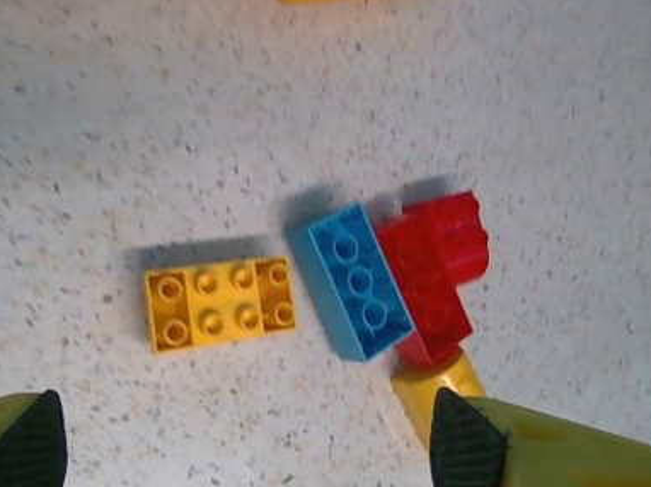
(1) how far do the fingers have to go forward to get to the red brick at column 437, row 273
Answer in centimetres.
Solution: 19.3 centimetres.
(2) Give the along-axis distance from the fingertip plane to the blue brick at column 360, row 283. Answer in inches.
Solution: 7.0 inches.
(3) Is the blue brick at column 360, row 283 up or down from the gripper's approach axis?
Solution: Down.
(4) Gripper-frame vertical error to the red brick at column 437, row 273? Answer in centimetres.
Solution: 10.5 centimetres down.
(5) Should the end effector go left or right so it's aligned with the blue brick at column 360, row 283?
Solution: Right.
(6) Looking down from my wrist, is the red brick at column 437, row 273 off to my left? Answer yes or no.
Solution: No.
